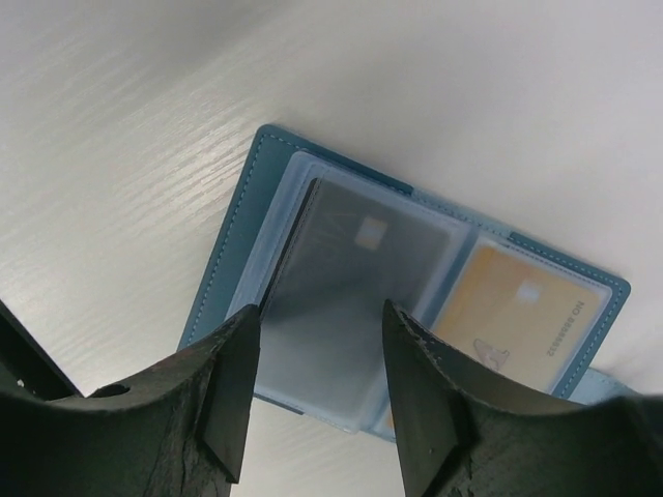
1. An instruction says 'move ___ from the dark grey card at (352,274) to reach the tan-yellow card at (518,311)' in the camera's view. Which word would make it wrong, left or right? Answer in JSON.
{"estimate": "left"}
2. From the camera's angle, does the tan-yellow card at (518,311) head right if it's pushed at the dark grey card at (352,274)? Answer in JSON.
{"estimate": "no"}
